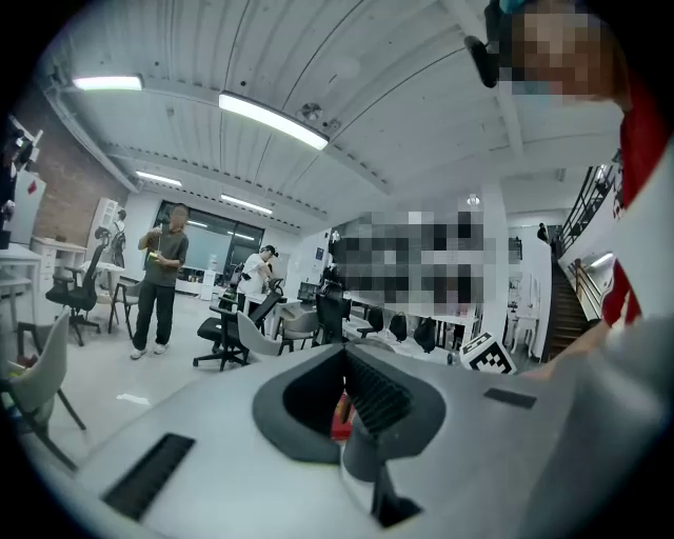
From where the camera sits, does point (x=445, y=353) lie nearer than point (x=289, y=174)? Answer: Yes.
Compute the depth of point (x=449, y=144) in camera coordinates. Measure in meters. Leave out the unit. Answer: 1.38
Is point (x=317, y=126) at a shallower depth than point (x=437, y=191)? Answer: Yes.
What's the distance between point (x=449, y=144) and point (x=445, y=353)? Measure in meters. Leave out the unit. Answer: 2.35
